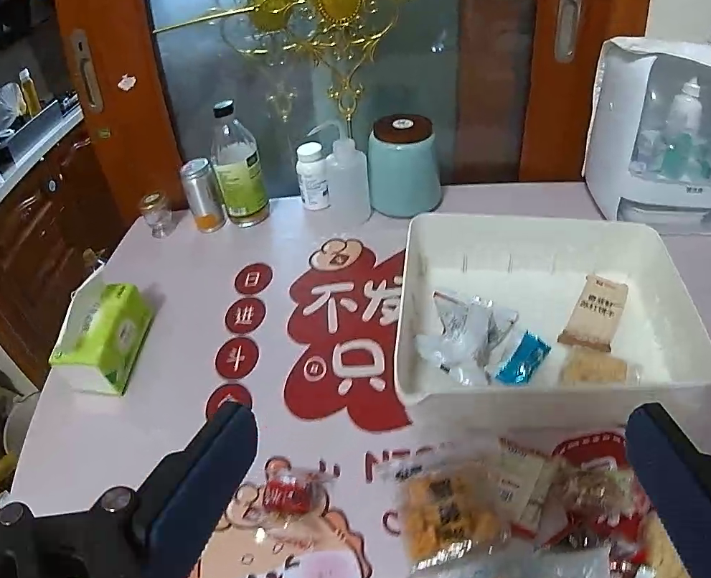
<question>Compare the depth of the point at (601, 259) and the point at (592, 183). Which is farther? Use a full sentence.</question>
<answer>Checking the point at (601, 259) against the point at (592, 183), the farther from the camera turns out to be the point at (592, 183).</answer>
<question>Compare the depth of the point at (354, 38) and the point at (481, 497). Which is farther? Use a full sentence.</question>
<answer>Checking the point at (354, 38) against the point at (481, 497), the farther from the camera turns out to be the point at (354, 38).</answer>
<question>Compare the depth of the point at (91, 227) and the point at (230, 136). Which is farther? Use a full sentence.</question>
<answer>Checking the point at (91, 227) against the point at (230, 136), the farther from the camera turns out to be the point at (91, 227).</answer>
